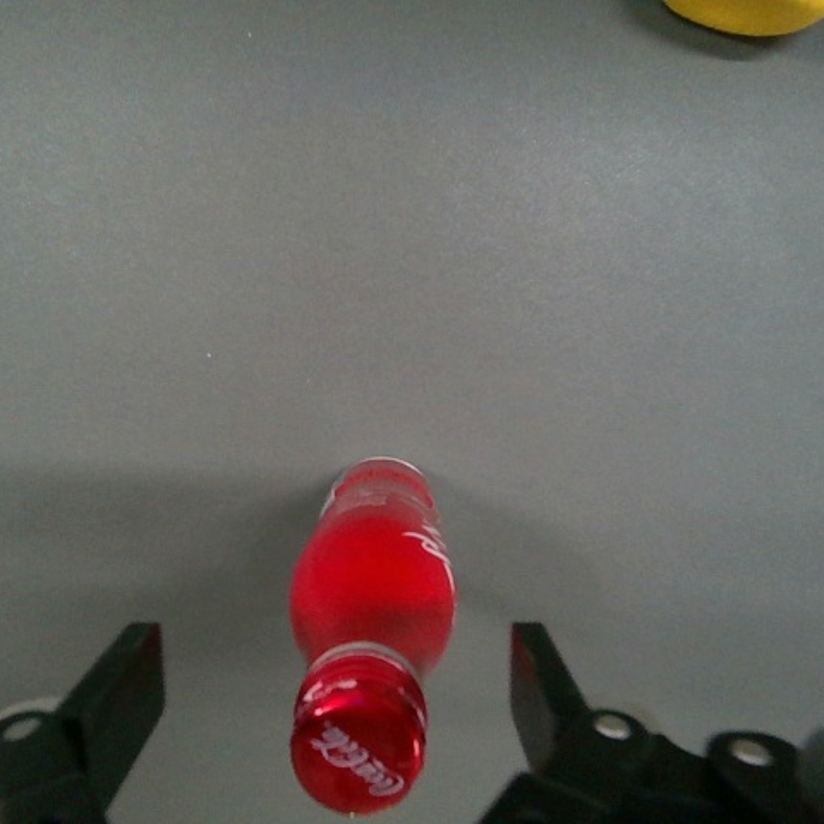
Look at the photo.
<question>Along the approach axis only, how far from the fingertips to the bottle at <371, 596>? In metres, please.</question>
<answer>0.020</answer>
